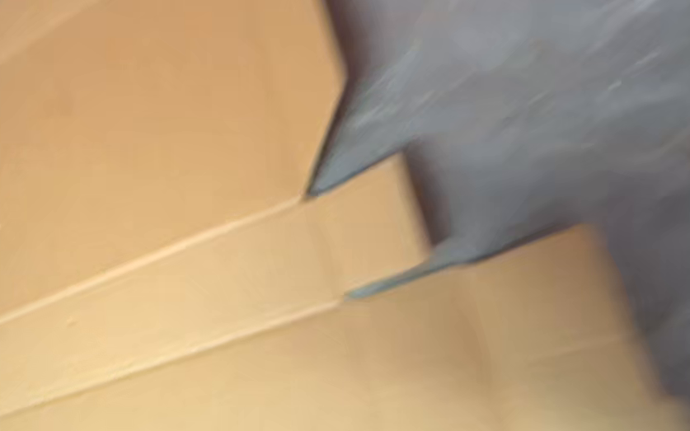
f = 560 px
The z-distance from the camera to the surface at (240, 23) is 25 centimeters.
The z-distance from the camera to the surface at (46, 91) is 27 centimeters.
The z-distance from the camera to the surface at (58, 121) is 27 centimeters.
The z-distance from the camera to the surface at (226, 110) is 24 centimeters.
The z-distance from the camera to the surface at (636, 411) is 18 centimeters.
